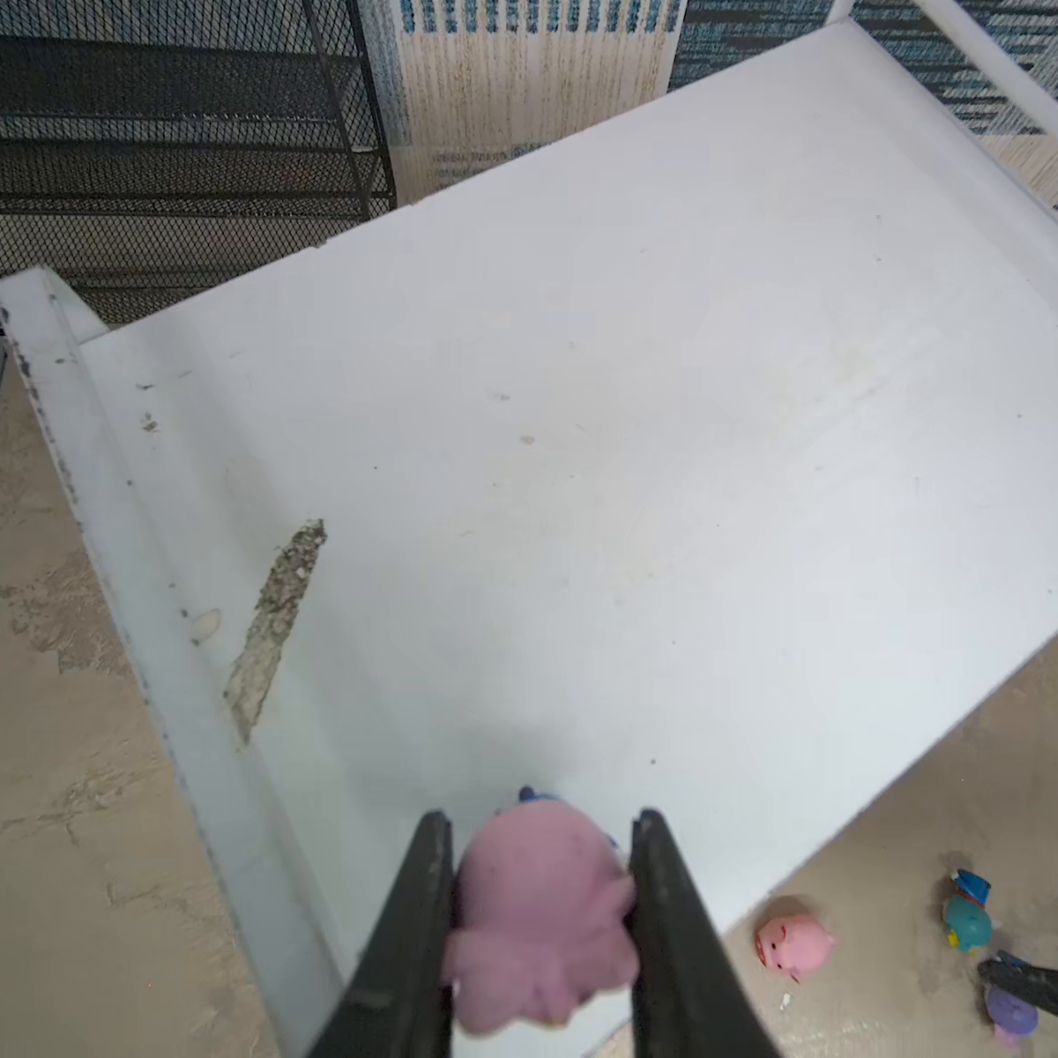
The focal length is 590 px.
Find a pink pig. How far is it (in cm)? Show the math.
Pixel: (793, 942)
Edge pixels: (771, 968), (815, 919)
Apparent size = √((815 - 771)² + (968 - 919)²) = 66 px
True size ≈ 4.2 cm
Depth = focal length · true size / apparent size = 590 · 4.2 / 66 = 37.5 cm
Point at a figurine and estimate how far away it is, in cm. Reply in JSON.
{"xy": [963, 912], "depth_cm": 41.2}
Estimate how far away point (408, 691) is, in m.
0.136
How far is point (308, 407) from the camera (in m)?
0.158
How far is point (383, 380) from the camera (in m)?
0.162
